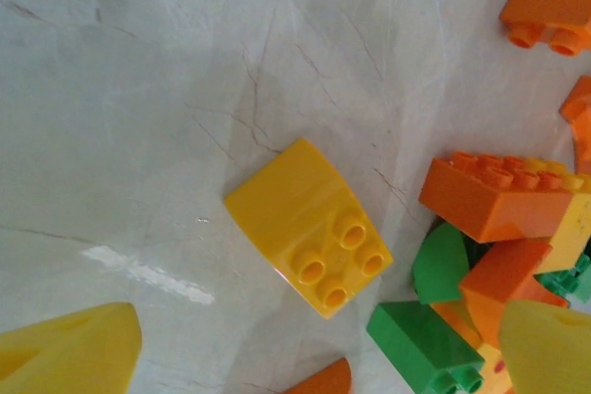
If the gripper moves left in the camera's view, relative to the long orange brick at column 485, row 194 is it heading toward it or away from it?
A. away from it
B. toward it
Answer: A. away from it
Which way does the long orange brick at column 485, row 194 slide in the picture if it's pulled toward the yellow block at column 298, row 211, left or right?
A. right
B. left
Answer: B. left
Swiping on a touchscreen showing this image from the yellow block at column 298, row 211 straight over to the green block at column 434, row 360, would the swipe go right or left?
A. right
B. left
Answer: A. right
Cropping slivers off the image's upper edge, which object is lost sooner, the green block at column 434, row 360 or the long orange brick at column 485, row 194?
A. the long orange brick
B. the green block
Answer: A. the long orange brick
